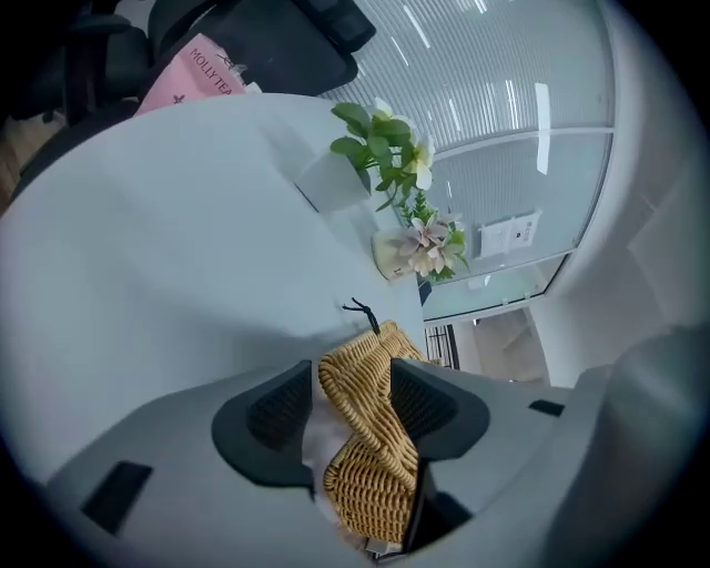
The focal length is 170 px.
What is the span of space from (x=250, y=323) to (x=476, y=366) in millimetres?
4773

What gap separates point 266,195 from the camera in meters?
0.13

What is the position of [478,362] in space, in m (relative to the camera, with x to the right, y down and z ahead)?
(2.977, 1.941, 3.224)

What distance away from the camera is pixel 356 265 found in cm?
26.2

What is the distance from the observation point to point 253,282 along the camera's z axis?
106mm

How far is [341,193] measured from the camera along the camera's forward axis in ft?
0.55

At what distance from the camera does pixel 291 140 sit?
0.581ft

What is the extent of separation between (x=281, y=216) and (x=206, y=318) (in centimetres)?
10.6

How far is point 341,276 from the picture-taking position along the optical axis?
214 millimetres

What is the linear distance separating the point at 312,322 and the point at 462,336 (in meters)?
4.57

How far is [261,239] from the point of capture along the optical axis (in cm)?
11.9

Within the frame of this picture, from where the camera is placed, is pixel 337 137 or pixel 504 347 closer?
pixel 337 137

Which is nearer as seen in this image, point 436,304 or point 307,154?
point 307,154

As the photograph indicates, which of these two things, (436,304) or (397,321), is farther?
(436,304)

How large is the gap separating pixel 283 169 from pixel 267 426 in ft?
0.70

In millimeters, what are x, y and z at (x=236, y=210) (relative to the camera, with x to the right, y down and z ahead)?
(-85, -52, 103)

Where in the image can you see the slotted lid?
(368, 355)

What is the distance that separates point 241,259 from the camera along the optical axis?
0.331ft
